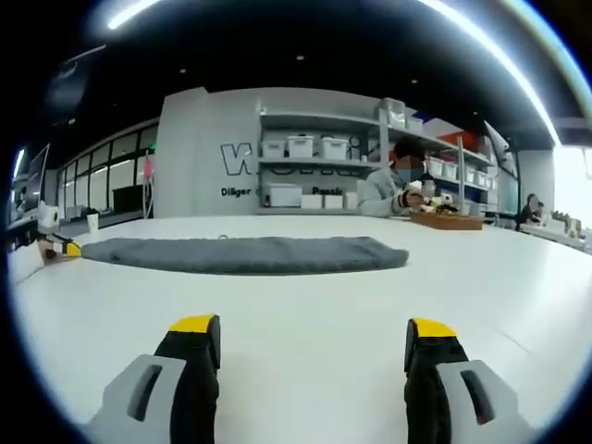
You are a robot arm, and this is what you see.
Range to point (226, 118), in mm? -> ~2365 millimetres
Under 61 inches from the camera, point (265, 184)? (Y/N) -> N
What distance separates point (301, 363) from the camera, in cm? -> ~11.7 centimetres
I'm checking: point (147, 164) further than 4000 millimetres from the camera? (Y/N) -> N
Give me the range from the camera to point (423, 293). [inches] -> ~8.2 inches
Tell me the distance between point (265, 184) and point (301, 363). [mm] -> ~2672 millimetres
